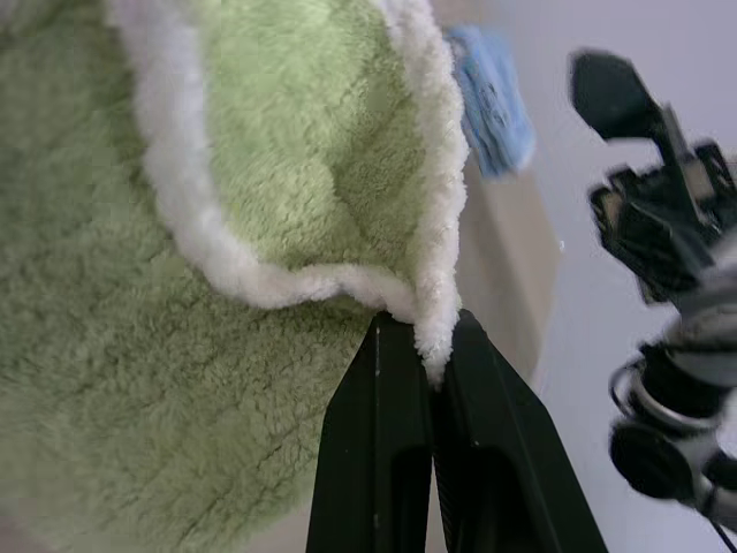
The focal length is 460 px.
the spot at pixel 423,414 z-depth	6.2 cm
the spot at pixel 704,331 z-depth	27.2 cm
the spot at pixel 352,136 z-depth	10.5 cm
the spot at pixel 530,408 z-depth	6.6 cm
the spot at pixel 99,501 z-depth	8.1 cm
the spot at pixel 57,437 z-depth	8.0 cm
